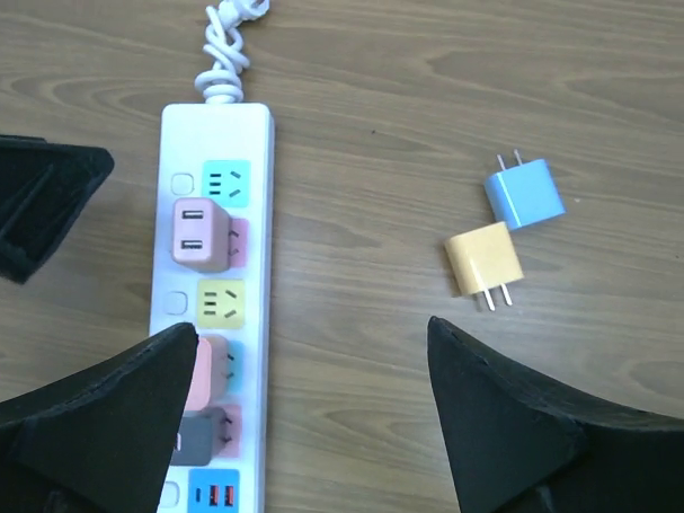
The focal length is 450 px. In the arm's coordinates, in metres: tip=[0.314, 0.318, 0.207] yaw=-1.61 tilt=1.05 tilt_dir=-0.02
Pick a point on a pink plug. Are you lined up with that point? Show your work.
Pink plug: pixel (200, 235)
Spot straight below the gripper: (327, 343)
Error right in the picture ≈ -0.074 m
Error up in the picture ≈ 0.063 m
Picture right, in the arm's axes = (cos(yaw), sin(yaw)) = (cos(-1.61), sin(-1.61)) = (-0.039, -0.999)
Picture up, in the arm's axes = (-sin(yaw), cos(yaw)) = (0.999, -0.039)
Move = error right × picture right + error up × picture up = -0.074 × (-0.039, -0.999) + 0.063 × (0.999, -0.039) = (0.066, 0.071) m
Target = tip + move = (0.314, 0.318) + (0.066, 0.071) = (0.380, 0.389) m
Distance to move = √(0.066² + 0.071²) = 0.097 m
Lined up (within 0.02 m)? 0.097 ≥ 0.02, so no
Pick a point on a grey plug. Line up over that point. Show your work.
Grey plug: pixel (197, 438)
Spot straight below the gripper: (327, 343)
Error right in the picture ≈ -0.075 m
Error up in the picture ≈ -0.056 m
Picture right, in the arm's axes = (cos(yaw), sin(yaw)) = (cos(-1.61), sin(-1.61)) = (-0.039, -0.999)
Picture up, in the arm's axes = (-sin(yaw), cos(yaw)) = (0.999, -0.039)
Move = error right × picture right + error up × picture up = -0.075 × (-0.039, -0.999) + (-0.056) × (0.999, -0.039) = (-0.053, 0.077) m
Target = tip + move = (0.314, 0.318) + (-0.053, 0.077) = (0.261, 0.395) m
Distance to move = √((-0.053)² + 0.077²) = 0.093 m
Already lined up (within 0.02 m)? 0.093 ≥ 0.02, so no
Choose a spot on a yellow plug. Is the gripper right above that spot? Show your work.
Yellow plug: pixel (483, 262)
Spot straight below the gripper: (327, 343)
Error right in the picture ≈ 0.108 m
Error up in the picture ≈ 0.053 m
Picture right, in the arm's axes = (cos(yaw), sin(yaw)) = (cos(-1.61), sin(-1.61)) = (-0.039, -0.999)
Picture up, in the arm's axes = (-sin(yaw), cos(yaw)) = (0.999, -0.039)
Move = error right × picture right + error up × picture up = 0.108 × (-0.039, -0.999) + 0.053 × (0.999, -0.039) = (0.049, -0.110) m
Target = tip + move = (0.314, 0.318) + (0.049, -0.110) = (0.363, 0.208) m
Distance to move = √(0.049² + (-0.110)²) = 0.120 m
Lined up (within 0.02 m)? 0.120 ≥ 0.02, so no
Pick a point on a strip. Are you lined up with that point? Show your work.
Strip: pixel (250, 226)
Spot straight below the gripper: (327, 343)
Error right in the picture ≈ -0.051 m
Error up in the picture ≈ 0.080 m
Picture right, in the arm's axes = (cos(yaw), sin(yaw)) = (cos(-1.61), sin(-1.61)) = (-0.039, -0.999)
Picture up, in the arm's axes = (-sin(yaw), cos(yaw)) = (0.999, -0.039)
Move = error right × picture right + error up × picture up = -0.051 × (-0.039, -0.999) + 0.080 × (0.999, -0.039) = (0.082, 0.048) m
Target = tip + move = (0.314, 0.318) + (0.082, 0.048) = (0.396, 0.366) m
Distance to move = √(0.082² + 0.048²) = 0.095 m
Lined up (within 0.02 m)? 0.095 ≥ 0.02, so no
